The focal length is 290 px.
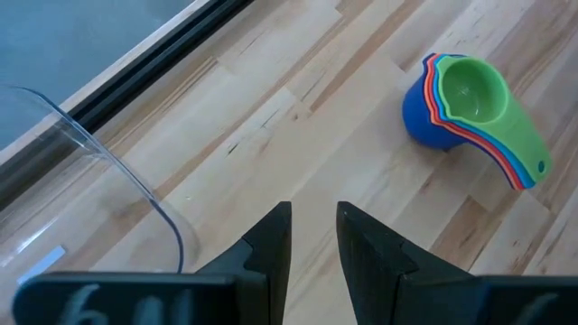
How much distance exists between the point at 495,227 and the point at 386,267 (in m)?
0.31

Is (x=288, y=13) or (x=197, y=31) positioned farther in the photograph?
(x=288, y=13)

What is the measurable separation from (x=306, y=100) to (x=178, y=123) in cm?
13.4

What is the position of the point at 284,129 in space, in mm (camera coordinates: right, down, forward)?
(-6, -37, 304)

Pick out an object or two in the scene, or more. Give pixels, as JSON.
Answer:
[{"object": "clear basket", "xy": [108, 167]}]

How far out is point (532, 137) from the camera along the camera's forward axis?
258 millimetres

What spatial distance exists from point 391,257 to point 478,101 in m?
0.28

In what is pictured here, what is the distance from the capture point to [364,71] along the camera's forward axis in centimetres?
32.9

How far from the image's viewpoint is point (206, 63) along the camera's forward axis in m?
0.31

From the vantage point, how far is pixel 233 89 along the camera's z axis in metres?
0.31

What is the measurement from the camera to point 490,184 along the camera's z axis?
0.31 meters

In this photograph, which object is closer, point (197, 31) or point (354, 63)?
point (197, 31)

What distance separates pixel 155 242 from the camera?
26.6 cm

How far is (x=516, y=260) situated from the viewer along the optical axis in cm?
29.7

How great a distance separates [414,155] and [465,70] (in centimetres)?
9.4

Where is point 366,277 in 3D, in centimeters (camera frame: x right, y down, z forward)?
(2.0, 3.0, 7.7)

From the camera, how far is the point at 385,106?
321mm

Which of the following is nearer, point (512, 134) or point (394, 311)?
point (394, 311)
